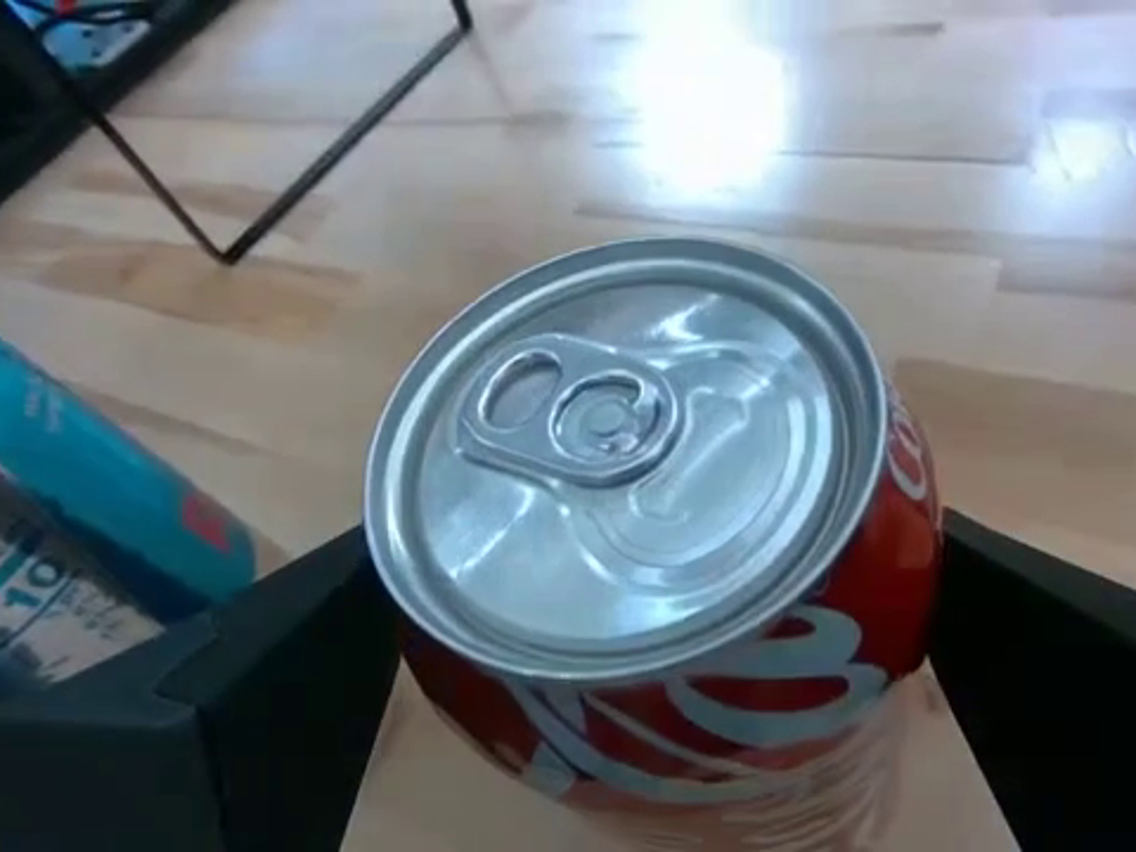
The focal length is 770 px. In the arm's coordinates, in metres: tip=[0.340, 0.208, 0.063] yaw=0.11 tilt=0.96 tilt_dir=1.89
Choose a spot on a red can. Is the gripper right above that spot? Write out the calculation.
Red can: at (666, 533)
Going straight down, the gripper lands at: (684, 555)
Gap right in the image ≈ 0.004 m
Gap up in the image ≈ -0.011 m (measured parallel to the ground, though from here the point appears above the landing spot)
Image right, in the arm's axes = (cos(yaw), sin(yaw)) = (cos(0.11), sin(0.11)) = (0.994, 0.110)
Image up, in the arm's axes = (-sin(yaw), cos(yaw)) = (-0.110, 0.994)
Move = gap right * image right + gap up * image up = 0.004 * (0.994, 0.110) + (-0.011) * (-0.110, 0.994) = (0.005, -0.010) m
New position = tip + move = (0.340, 0.208) + (0.005, -0.010) = (0.345, 0.198) m
Length of the move = sqrt(0.005^2 + (-0.010)^2) = 0.011 m
Lined up (within 0.02 m)? 0.011 < 0.02, so yes
